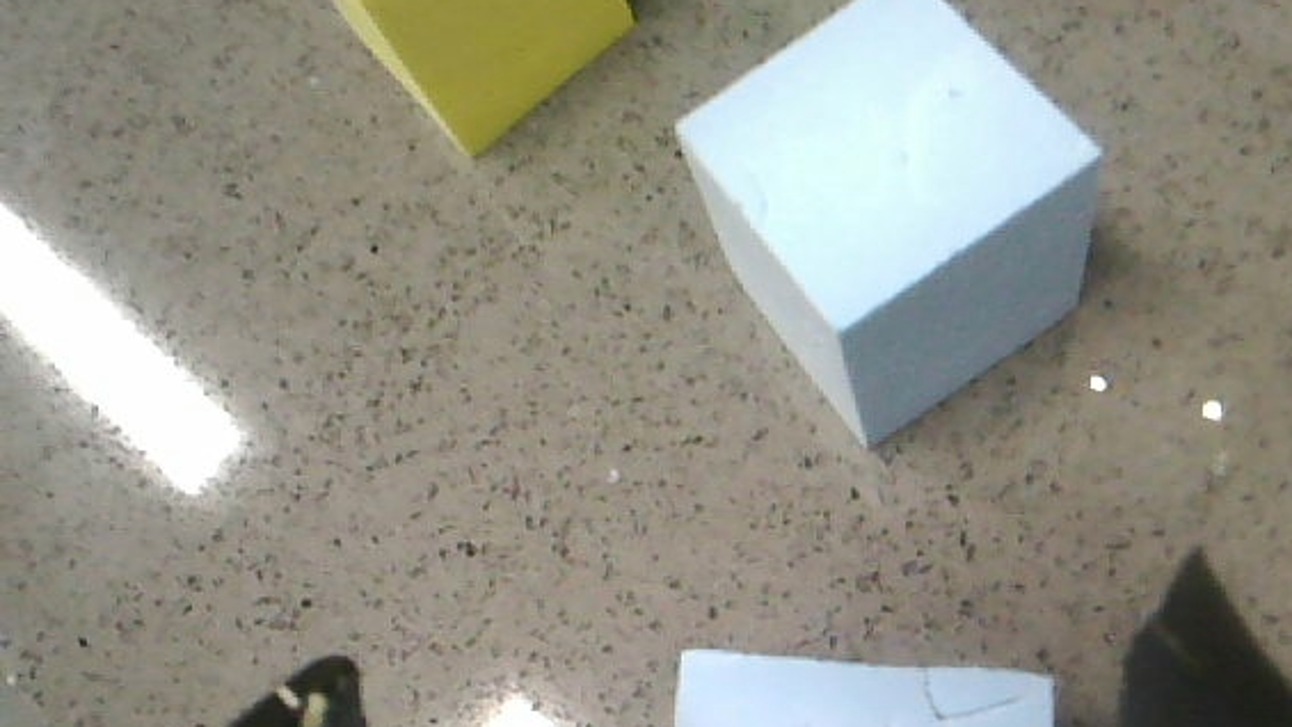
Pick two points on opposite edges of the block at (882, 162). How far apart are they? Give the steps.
Physical span ≈ 8.2 cm
Endpoints: (798, 41), (1013, 351)
Span in pixels = sqrt((1013 - 798)^2 + (351 - 41)^2) = 377 px
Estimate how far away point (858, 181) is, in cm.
21.4
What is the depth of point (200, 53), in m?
0.348
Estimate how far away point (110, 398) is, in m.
0.304
